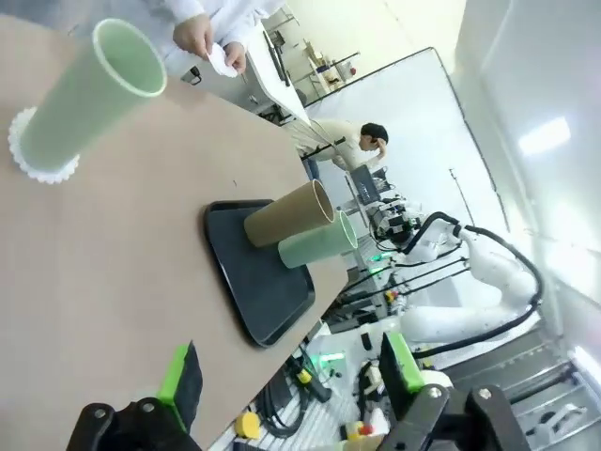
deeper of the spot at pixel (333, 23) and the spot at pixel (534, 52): spot at pixel (333, 23)
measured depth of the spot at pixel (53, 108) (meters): 0.2
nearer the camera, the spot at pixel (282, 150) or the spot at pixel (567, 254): spot at pixel (282, 150)
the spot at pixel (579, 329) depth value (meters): 2.6
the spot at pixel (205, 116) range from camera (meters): 0.7
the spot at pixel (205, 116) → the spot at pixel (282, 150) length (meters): 0.4
